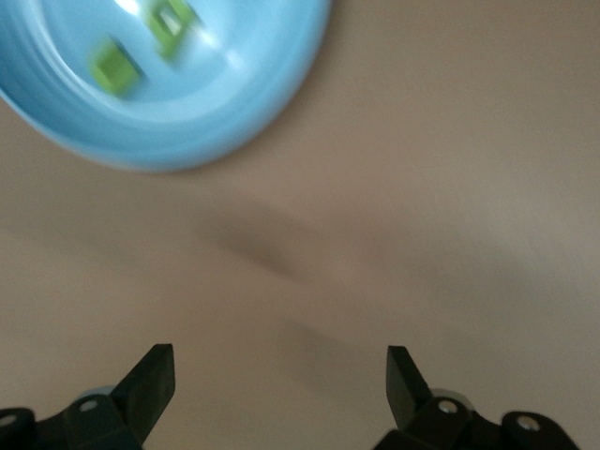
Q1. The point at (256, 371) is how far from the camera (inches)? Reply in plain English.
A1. From the viewpoint of this photo, the point at (256, 371) is 9.8 in away.

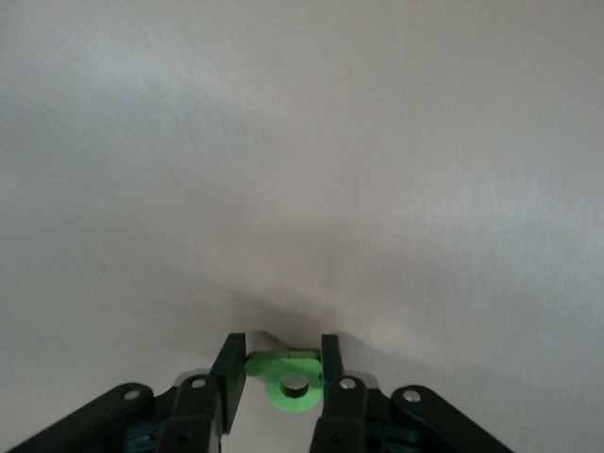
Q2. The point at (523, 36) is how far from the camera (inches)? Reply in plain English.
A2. From the viewpoint of this photo, the point at (523, 36) is 5.6 in away.

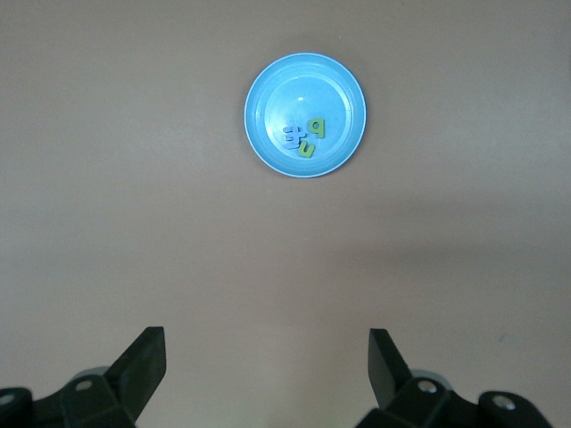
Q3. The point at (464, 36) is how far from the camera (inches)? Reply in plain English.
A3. From the viewpoint of this photo, the point at (464, 36) is 21.7 in away.

